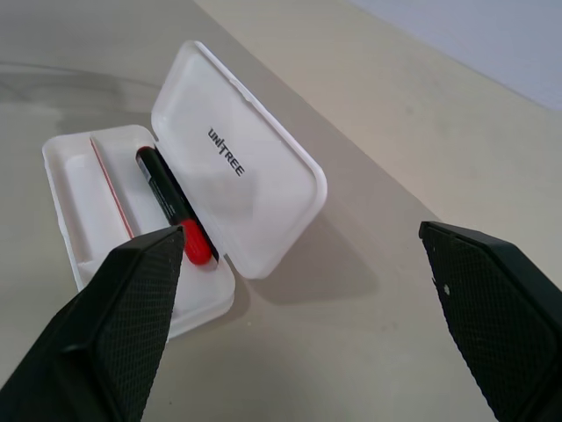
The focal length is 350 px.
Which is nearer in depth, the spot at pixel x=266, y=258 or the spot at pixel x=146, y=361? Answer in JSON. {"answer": "spot at pixel x=146, y=361"}
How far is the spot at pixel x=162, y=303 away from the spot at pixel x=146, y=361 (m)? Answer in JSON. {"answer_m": 0.014}
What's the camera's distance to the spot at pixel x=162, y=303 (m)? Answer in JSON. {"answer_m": 0.083}
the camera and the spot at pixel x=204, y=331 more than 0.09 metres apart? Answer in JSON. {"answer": true}
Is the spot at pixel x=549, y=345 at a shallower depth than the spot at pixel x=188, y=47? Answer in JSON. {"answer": true}
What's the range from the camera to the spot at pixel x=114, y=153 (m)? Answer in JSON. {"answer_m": 0.318}
